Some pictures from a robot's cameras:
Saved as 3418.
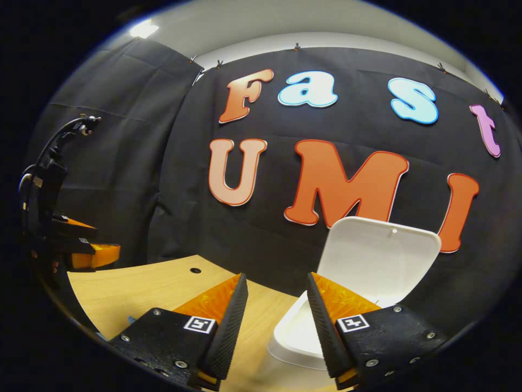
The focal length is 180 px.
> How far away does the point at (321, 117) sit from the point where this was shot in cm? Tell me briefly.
54.7 cm or so.
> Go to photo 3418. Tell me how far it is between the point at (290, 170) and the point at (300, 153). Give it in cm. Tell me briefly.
Approximately 7.7 cm.
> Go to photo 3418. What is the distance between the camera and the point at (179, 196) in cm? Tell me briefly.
About 83.5 cm from the camera.
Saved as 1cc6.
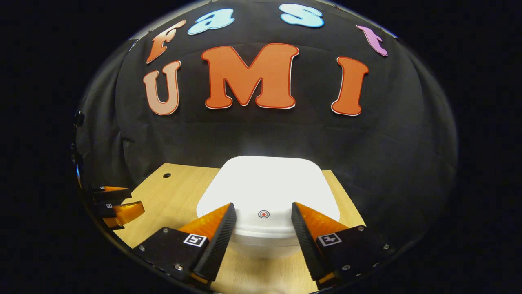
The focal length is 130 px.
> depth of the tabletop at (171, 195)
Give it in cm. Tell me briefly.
Depth: 51.9 cm.
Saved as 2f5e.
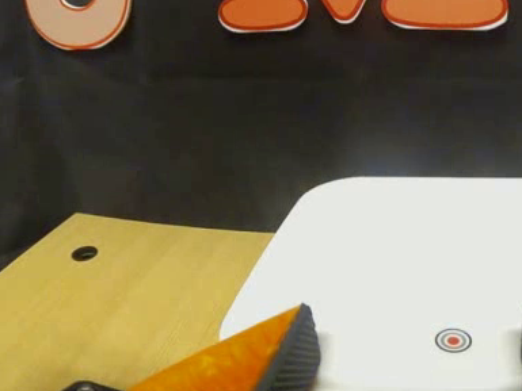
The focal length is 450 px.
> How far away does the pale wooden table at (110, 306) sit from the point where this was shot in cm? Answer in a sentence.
Its depth is about 67.6 cm.
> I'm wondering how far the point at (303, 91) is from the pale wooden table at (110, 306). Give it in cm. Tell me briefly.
Estimated: 49.9 cm.
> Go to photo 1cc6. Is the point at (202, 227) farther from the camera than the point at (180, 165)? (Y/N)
N
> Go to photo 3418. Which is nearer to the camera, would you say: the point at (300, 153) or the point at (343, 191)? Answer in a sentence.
The point at (343, 191) is closest.
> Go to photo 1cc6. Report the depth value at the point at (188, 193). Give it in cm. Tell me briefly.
Close to 56.0 cm.
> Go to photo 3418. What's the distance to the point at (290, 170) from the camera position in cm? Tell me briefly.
61.9 cm from the camera.
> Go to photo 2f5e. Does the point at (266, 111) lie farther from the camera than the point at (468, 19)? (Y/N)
Y
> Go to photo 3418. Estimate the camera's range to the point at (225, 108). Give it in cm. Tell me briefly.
Estimated at 83.1 cm.
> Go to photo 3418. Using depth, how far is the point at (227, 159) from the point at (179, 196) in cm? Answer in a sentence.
I'd say 33.0 cm.
